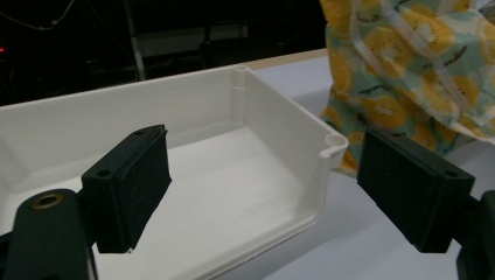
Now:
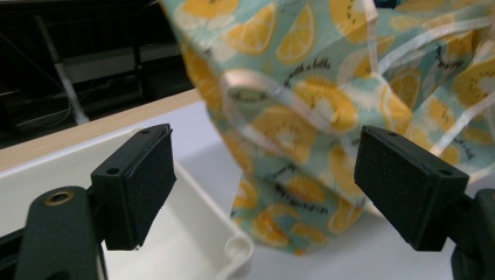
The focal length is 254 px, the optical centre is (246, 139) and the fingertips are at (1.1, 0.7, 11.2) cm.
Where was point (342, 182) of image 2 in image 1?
[432, 99]
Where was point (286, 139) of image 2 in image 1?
[388, 55]
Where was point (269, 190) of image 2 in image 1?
[351, 119]
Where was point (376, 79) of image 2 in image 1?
[473, 13]
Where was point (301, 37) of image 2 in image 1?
out of view
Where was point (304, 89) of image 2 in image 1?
[409, 14]
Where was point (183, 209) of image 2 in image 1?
[271, 129]
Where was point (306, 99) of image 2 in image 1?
[410, 22]
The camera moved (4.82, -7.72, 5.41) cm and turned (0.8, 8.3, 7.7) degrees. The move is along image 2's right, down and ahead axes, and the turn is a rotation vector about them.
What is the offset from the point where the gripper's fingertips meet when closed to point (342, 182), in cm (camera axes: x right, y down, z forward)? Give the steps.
Same point in image 1: (432, 99)
Lens distortion: small
With the camera's turn undone = (432, 99) rotated by (-0.8, -8.3, -7.7) degrees = (374, 86)
Parallax in y = 86 − 182 = -96 px
Pixels from centre = 86 − 139 = -53 px
Depth = (focal length × move down − pixels from centre × move ahead) ÷ parallax = (254 × (-7.72) − (-53) × 5.41) ÷ (-96) = (-1960.88 − (-286.73)) ÷ (-96) = -1674.15 ÷ (-96) = 17.4 cm
Right of the camera = (x − centre x) × depth ÷ focal length = (342 − 246) × 17.4 ÷ 254 = 6.6 cm
Down from the camera = (y − centre y) × depth ÷ focal length = (182 − 139) × 17.4 ÷ 254 = 2.9 cm
From the fingertips = (right, down, depth) − fingertips = (6.6, 2.9, 17.4) − (1.1, 0.7, 11.2) = (5.5, 2.2, 6.2) cm
Would the fingertips close on that exact spot? no
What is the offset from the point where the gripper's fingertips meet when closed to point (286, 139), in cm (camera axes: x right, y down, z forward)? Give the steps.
Same point in image 1: (388, 55)
Lens distortion: small
With the camera's turn undone = (388, 55) rotated by (-0.8, -8.3, -7.7) degrees = (331, 49)
Parallax in y = 49 − 139 = -90 px
Pixels from centre = 49 − 139 = -90 px
Depth = (focal length × move down − pixels from centre × move ahead) ÷ parallax = (254 × (-7.72) − (-90) × 5.41) ÷ (-90) = (-1960.88 − (-486.9)) ÷ (-90) = -1473.98 ÷ (-90) = 16.4 cm
Right of the camera = (x − centre x) × depth ÷ focal length = (286 − 246) × 16.4 ÷ 254 = 2.6 cm
Down from the camera = (y − centre y) × depth ÷ focal length = (139 − 139) × 16.4 ÷ 254 = 0.0 cm
From the fingertips = (right, down, depth) − fingertips = (2.6, 0.0, 16.4) − (1.1, 0.7, 11.2) = (1.5, -0.7, 5.2) cm
Would the fingertips close on that exact spot? no
